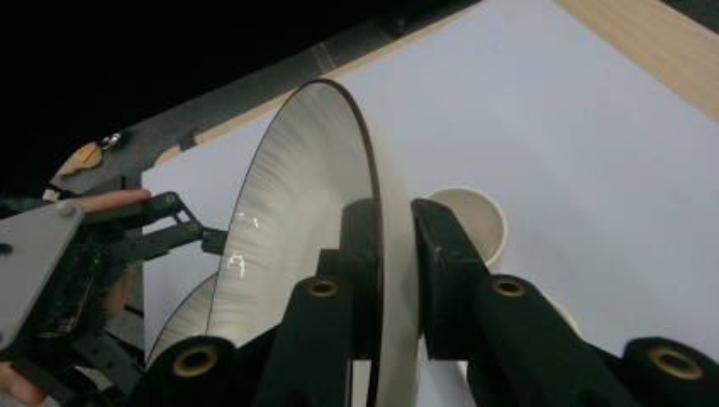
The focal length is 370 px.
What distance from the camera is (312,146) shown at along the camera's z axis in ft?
0.571

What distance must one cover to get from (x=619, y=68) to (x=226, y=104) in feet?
4.472

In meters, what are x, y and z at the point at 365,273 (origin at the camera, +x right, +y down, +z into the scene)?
(0.001, 0.015, 0.077)

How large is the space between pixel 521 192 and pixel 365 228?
0.248 m

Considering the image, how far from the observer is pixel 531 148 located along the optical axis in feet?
1.041

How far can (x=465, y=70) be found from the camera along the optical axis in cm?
38.2

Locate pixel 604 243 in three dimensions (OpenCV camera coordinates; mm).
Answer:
(177, 29, 265)

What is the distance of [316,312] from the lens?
0.064 m

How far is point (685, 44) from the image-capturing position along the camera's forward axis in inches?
14.02

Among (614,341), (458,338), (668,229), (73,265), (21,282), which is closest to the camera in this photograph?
(458,338)

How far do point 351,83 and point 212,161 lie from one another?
0.177 metres

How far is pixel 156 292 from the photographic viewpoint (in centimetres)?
34.0

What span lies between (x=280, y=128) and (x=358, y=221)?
0.345 ft

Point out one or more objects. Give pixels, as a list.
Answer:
- plate (289, 221)

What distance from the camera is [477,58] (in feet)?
1.264

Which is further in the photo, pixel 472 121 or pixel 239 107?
pixel 239 107

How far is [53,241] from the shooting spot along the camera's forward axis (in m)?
0.161

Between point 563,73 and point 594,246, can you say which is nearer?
point 594,246
